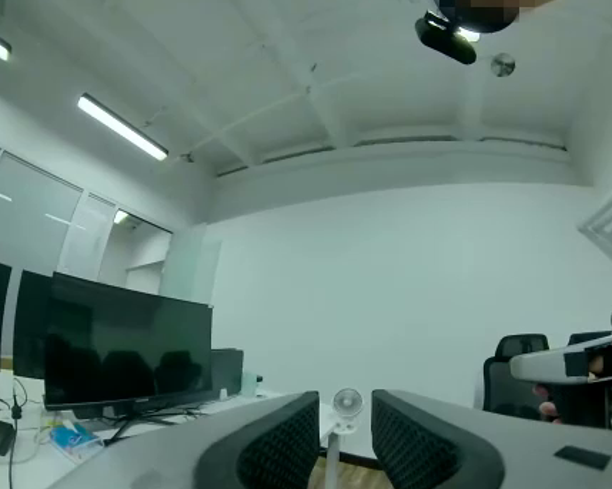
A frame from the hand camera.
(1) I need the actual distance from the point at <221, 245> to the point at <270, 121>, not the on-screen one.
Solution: 175.3 cm
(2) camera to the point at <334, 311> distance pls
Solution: 174.9 cm
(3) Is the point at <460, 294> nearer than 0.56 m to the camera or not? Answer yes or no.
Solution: No
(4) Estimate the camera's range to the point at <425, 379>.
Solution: 119.4 cm
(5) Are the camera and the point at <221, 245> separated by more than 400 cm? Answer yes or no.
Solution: No
